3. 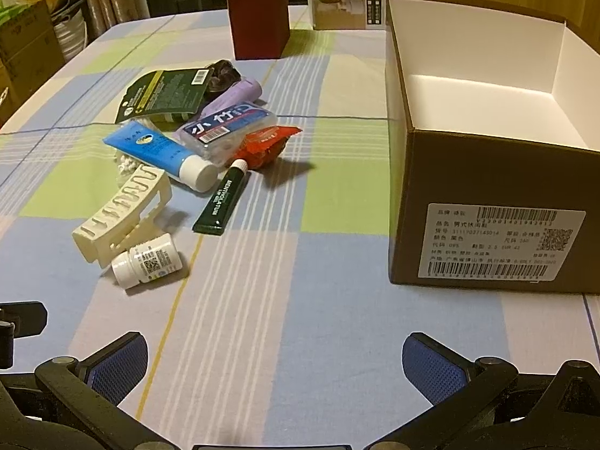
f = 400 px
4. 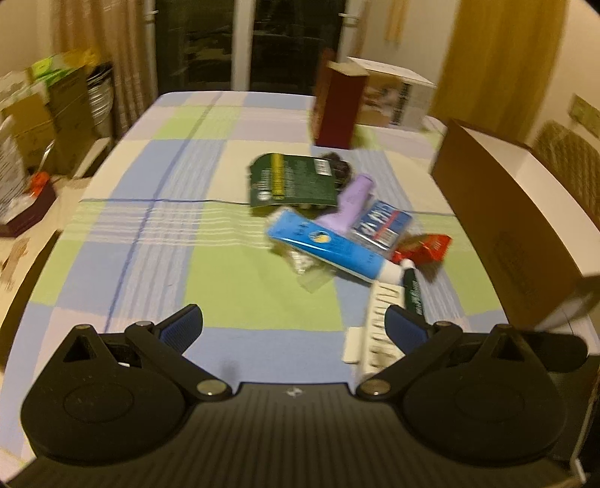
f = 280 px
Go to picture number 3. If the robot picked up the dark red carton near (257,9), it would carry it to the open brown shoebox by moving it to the right in the frame.
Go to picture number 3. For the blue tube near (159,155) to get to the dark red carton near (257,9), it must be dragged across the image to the right.
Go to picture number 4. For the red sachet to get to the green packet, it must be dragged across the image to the left.
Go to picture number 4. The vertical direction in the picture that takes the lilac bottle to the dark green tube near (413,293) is down.
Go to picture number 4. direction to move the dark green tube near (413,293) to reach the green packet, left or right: left
